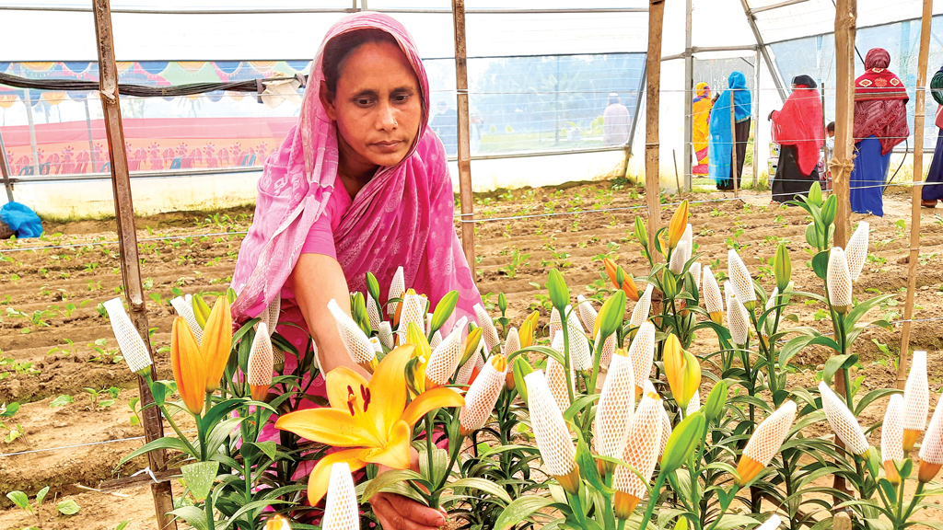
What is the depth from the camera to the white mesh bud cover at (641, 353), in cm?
78.9
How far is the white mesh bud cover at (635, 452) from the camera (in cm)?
55.2
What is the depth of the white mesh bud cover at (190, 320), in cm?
94.2
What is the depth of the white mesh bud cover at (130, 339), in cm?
76.7
